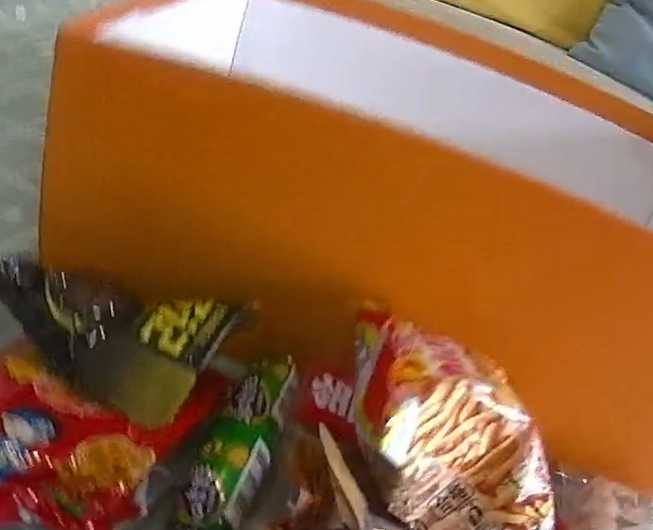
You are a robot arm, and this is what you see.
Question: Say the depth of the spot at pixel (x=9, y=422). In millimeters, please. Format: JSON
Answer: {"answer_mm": 191}

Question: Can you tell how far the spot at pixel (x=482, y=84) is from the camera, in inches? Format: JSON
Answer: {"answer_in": 16.2}

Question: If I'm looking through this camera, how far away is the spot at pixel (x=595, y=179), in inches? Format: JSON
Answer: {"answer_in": 16.5}

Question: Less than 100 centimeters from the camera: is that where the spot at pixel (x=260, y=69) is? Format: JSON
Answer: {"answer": true}

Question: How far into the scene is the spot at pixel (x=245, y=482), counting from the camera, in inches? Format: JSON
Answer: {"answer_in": 8.5}

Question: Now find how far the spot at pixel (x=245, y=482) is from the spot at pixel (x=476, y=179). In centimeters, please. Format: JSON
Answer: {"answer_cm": 12.2}

